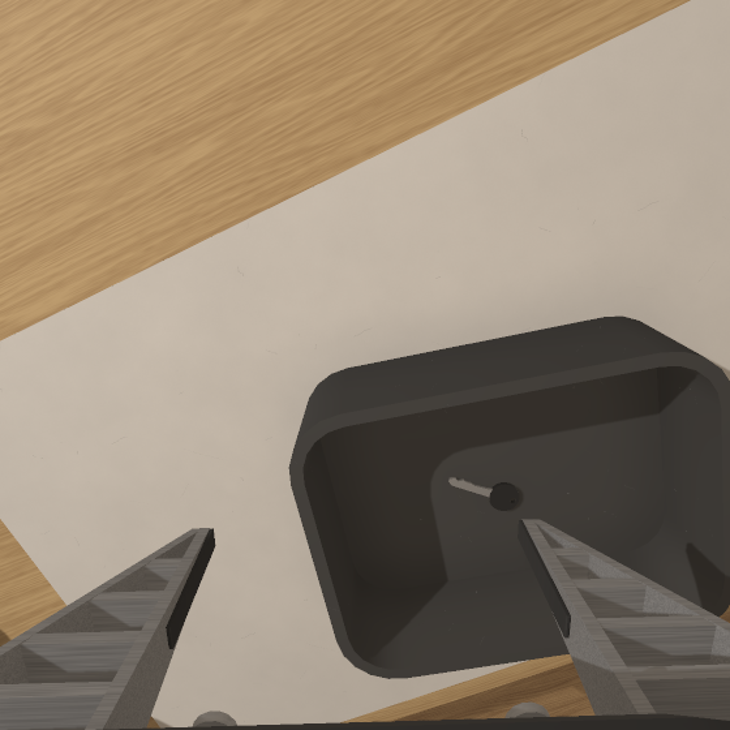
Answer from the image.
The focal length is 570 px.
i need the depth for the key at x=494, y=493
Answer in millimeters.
366 mm

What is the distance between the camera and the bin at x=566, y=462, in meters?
0.361 m

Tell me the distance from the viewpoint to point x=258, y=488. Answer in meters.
0.375 m

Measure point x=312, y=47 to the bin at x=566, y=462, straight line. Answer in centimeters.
28.3 cm

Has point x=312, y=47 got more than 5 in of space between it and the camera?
Yes

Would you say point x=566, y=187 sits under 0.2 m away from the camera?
No

